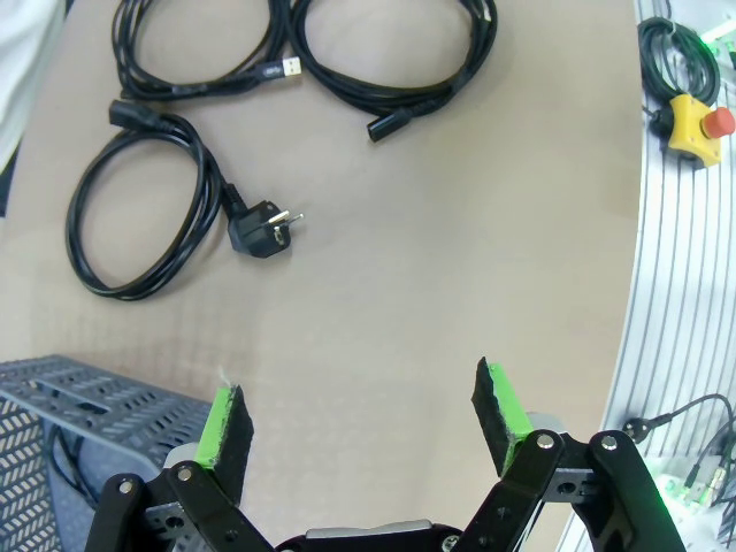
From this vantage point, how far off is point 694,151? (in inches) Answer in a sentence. Measured from the camera, point 694,151 is 15.8 in away.
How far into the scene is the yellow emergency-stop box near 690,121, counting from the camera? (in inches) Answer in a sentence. The yellow emergency-stop box near 690,121 lies at roughly 15.3 in from the camera.
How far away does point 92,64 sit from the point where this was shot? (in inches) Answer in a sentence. The estimated depth of point 92,64 from the camera is 11.9 in.
